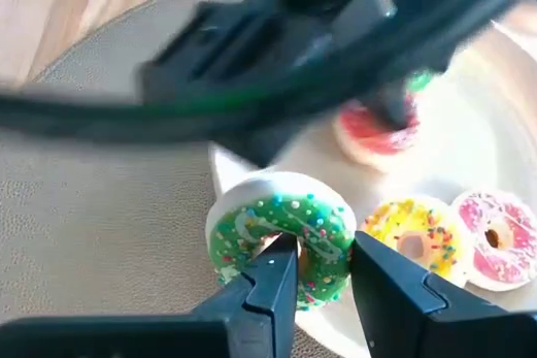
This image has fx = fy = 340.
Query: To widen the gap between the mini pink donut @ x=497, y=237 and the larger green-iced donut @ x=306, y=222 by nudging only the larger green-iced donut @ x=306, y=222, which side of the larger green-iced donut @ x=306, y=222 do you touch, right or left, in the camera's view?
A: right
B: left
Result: A
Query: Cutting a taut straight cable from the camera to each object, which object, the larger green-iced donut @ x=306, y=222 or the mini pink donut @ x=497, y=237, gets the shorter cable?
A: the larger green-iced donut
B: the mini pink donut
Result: A
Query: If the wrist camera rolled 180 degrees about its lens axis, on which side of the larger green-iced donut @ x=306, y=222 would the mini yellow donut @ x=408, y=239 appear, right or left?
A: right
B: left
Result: B
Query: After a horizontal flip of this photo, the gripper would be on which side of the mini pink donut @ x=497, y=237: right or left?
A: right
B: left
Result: A
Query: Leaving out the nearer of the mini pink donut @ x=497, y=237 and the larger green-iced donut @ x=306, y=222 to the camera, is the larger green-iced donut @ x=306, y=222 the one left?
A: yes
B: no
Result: B
